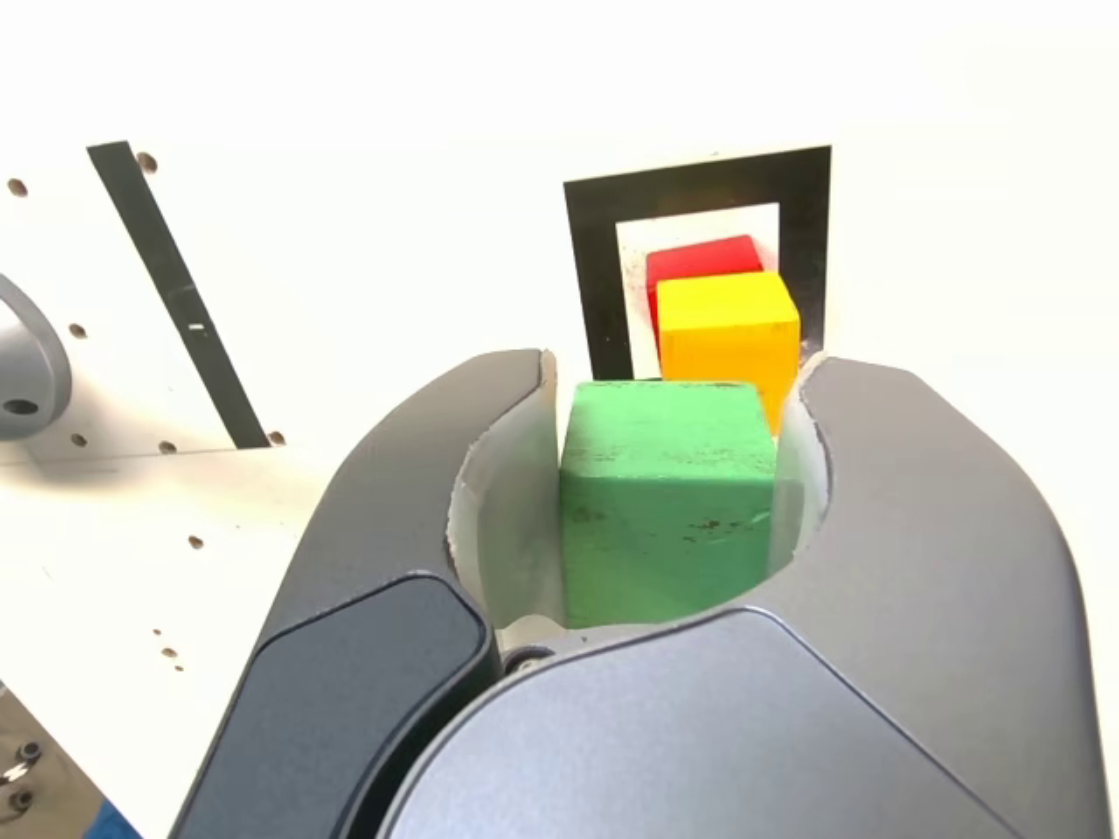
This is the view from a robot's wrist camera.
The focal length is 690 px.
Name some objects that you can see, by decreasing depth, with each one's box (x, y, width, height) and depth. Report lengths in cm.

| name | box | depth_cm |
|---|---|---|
| red block | [647, 236, 115, 115] | 25.0 |
| yellow block | [657, 271, 142, 162] | 19.9 |

